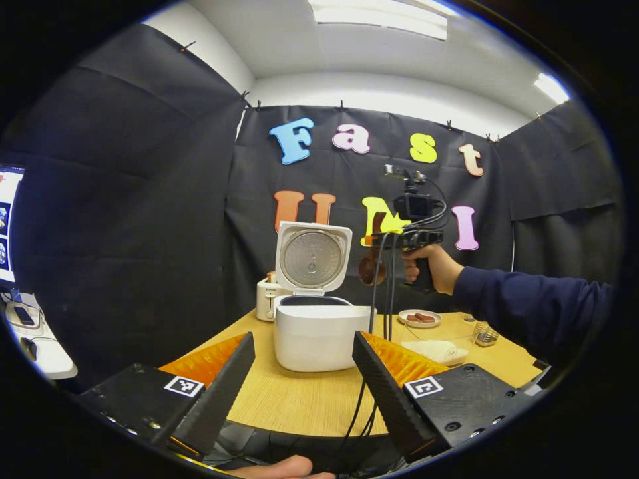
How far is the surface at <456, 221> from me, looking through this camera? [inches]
42.1 in.
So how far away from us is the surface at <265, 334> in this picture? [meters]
0.592 m.
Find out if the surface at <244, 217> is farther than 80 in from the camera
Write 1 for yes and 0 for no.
0
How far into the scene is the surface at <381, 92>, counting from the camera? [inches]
47.3 in.
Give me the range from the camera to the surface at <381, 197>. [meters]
1.128 m.
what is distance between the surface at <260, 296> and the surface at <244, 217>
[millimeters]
532 mm.
